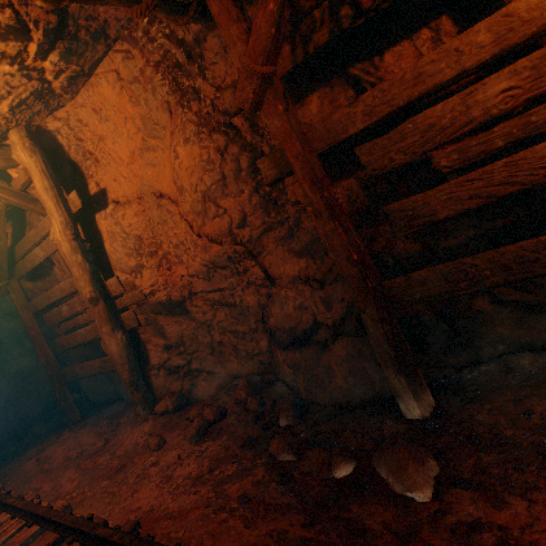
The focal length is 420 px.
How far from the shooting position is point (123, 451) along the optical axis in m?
5.09

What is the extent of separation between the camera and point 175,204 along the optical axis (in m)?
4.92

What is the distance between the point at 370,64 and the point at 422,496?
3.00m

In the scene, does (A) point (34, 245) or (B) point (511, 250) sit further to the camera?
(A) point (34, 245)

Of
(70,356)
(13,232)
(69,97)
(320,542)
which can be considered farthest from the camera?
(70,356)

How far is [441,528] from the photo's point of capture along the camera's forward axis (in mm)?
2508

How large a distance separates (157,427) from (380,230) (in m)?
3.64

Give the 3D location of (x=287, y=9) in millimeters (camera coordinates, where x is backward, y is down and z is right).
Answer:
(-2756, -1833, 93)

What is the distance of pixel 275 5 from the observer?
2.69 meters

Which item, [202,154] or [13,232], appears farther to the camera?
[13,232]

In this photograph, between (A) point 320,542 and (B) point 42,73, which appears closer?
(A) point 320,542

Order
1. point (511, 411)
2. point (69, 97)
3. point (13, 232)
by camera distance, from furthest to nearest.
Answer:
point (13, 232) > point (69, 97) > point (511, 411)

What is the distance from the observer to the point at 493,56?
8.25 feet

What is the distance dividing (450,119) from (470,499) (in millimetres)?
2250

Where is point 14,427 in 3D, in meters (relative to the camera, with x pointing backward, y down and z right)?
(-9.30, 3.55, -6.00)

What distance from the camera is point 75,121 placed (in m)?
5.42

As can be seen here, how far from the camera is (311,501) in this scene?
2906 millimetres

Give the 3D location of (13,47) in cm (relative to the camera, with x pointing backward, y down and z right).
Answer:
(-355, -218, -250)

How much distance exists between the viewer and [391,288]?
3.38 m

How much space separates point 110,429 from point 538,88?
6538 millimetres

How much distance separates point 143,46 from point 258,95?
2252 millimetres

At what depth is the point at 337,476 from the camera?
10.1 feet

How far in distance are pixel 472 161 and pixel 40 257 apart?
617cm
